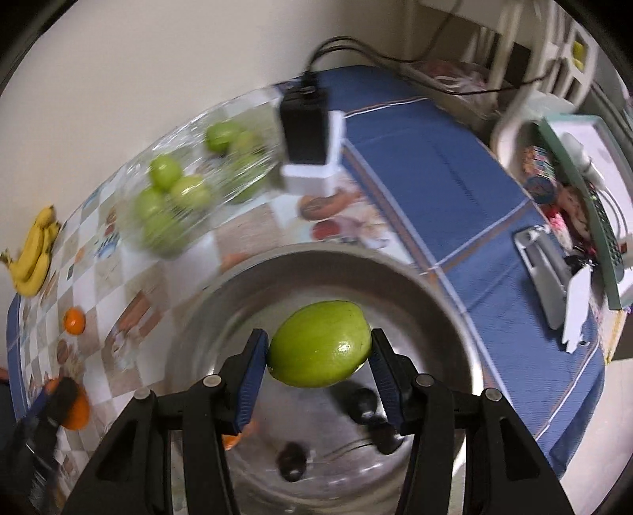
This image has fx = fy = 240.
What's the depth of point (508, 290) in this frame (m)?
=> 0.176
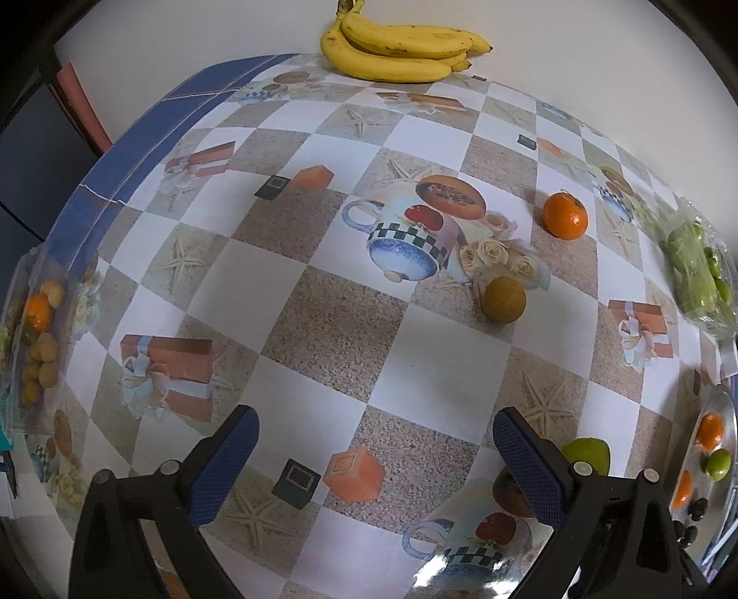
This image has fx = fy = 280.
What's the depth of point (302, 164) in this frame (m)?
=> 0.195
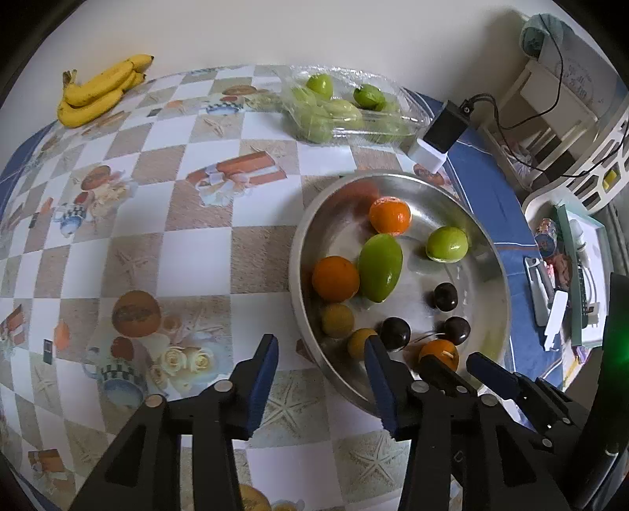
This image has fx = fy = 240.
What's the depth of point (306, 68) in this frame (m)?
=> 0.236
